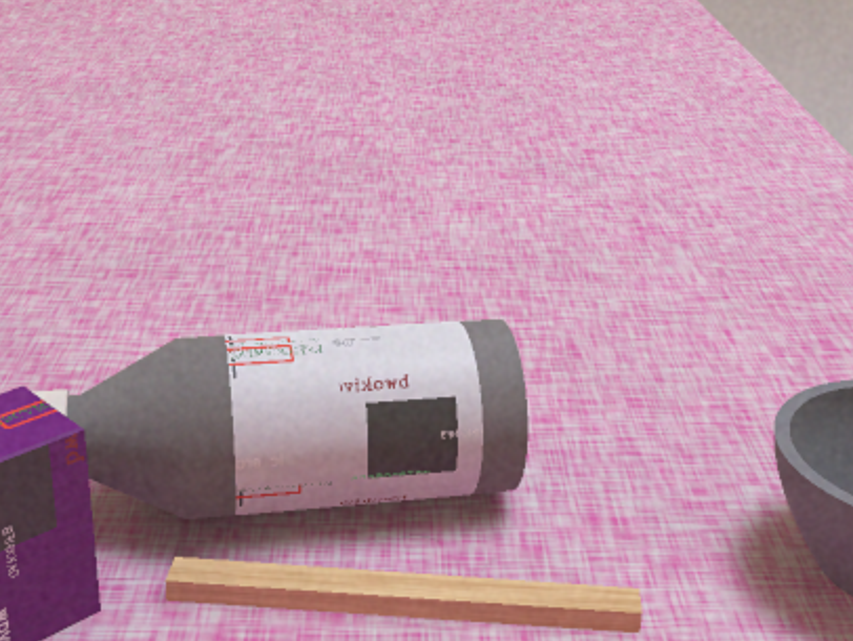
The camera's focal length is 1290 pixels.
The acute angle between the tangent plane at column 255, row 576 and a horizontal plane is 2°.
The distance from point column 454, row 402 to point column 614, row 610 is 8.1 cm.
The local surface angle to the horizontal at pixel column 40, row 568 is 90°.
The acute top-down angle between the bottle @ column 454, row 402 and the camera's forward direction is 77°.
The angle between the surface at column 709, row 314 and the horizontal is 0°.
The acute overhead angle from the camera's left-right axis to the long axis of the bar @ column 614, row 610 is 4°.
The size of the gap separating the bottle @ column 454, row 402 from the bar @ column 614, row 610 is 1.6 cm.
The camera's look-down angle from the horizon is 26°.
